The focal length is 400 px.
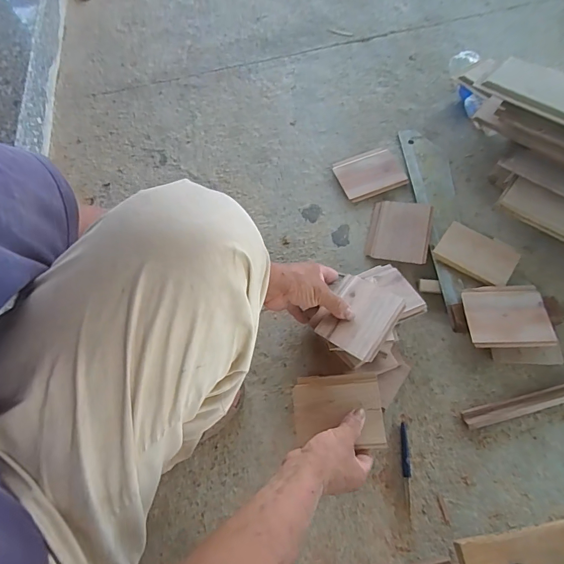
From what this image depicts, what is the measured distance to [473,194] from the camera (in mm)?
765

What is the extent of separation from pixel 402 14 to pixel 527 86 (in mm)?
484

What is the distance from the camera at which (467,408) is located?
59.8cm

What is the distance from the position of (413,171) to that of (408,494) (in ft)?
1.83

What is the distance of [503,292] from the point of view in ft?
2.08

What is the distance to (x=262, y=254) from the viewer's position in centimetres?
30.6

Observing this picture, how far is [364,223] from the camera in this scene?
2.453ft

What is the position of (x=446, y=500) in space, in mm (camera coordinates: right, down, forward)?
(225, 299, 554)

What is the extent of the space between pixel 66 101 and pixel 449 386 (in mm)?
989

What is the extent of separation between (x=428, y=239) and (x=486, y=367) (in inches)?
8.84

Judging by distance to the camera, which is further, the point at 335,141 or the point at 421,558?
the point at 335,141

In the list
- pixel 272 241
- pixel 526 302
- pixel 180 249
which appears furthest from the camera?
pixel 272 241

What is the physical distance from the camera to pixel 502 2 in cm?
100.3

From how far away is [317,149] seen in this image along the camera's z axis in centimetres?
83.5

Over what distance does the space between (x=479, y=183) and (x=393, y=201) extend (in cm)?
17.6

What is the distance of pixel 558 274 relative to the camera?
2.242 ft

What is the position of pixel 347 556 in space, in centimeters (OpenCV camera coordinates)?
(8.7, 36.2, 53.5)

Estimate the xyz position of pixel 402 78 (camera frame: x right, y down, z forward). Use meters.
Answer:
(0.269, -0.453, 0.901)

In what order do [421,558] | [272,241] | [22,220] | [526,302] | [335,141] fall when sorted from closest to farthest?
[22,220] → [421,558] → [526,302] → [272,241] → [335,141]

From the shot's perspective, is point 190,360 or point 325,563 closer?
point 190,360

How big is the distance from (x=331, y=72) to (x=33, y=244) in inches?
32.46

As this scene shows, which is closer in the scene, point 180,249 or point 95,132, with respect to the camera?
point 180,249

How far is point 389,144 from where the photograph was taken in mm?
817
